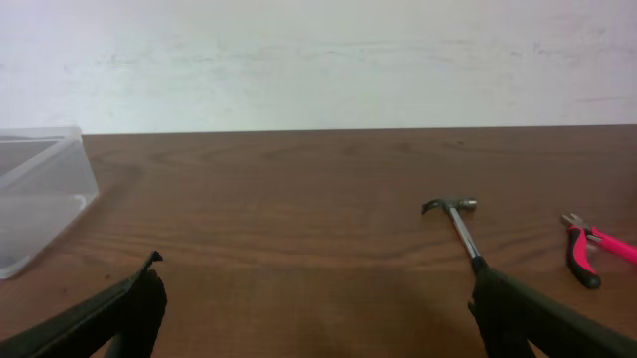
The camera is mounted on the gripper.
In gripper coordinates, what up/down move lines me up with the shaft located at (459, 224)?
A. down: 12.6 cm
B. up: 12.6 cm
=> A
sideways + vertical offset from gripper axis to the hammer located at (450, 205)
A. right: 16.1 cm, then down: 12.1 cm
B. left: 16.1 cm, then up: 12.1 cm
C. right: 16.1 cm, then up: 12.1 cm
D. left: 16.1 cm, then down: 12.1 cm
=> A
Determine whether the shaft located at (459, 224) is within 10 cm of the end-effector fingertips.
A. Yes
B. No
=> B
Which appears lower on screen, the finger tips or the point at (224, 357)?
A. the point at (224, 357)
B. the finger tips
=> A
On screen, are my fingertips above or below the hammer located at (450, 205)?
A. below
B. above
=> A
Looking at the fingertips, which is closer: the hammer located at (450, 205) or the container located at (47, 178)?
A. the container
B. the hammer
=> B
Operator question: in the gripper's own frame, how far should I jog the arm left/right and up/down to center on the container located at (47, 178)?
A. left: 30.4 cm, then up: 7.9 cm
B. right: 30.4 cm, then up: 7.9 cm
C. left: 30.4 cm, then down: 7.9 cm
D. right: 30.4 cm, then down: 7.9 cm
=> C
